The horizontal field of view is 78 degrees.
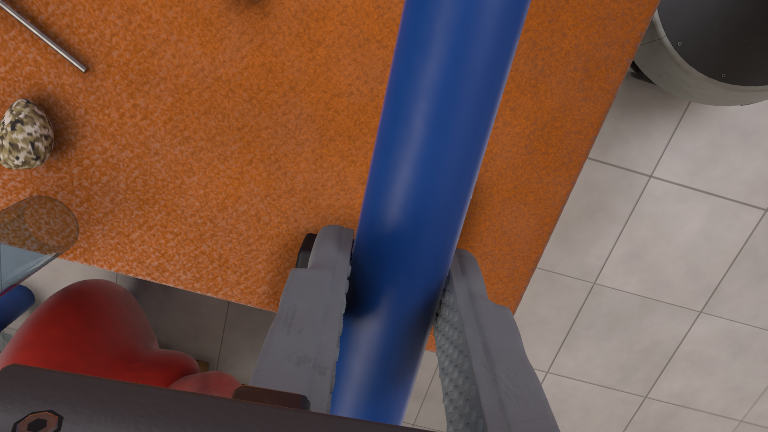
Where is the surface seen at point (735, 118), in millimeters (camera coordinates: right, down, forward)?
(881, -244, 1201)

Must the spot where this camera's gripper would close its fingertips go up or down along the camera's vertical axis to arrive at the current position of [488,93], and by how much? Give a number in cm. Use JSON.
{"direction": "up", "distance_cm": 4.3}

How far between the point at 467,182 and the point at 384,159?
21mm

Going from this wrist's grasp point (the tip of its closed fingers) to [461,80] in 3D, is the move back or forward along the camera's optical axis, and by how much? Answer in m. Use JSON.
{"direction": "back", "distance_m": 0.048}

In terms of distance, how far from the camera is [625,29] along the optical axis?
1.473 ft

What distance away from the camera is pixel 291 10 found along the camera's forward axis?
0.45m

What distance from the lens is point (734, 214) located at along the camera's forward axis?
51.16 inches

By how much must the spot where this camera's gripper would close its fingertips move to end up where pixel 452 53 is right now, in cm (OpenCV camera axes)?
(1.2, -5.0, -5.1)

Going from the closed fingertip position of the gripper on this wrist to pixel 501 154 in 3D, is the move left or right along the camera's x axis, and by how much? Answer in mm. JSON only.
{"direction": "right", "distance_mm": 119}

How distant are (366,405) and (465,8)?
0.356 ft

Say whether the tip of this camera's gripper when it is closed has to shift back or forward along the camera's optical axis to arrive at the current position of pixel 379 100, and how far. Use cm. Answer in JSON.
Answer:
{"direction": "forward", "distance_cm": 32.9}

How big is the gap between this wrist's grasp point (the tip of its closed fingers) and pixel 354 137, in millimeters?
359

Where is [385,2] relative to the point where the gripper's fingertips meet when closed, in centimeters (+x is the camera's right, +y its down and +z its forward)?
(-0.1, -21.4, 29.4)

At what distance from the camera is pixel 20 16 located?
0.45 meters

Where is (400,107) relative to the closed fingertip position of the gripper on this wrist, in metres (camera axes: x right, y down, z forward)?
(0.001, -0.040, -0.042)

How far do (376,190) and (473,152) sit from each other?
0.03 meters

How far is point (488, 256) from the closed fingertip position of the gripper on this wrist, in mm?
411

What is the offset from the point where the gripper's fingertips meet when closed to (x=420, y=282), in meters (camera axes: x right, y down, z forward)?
(0.007, 0.002, -0.028)

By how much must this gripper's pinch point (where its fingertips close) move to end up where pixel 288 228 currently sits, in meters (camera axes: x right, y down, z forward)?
(-0.110, -0.001, 0.387)

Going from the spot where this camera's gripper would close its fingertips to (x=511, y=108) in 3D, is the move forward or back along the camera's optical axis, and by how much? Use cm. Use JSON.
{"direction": "forward", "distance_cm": 32.8}
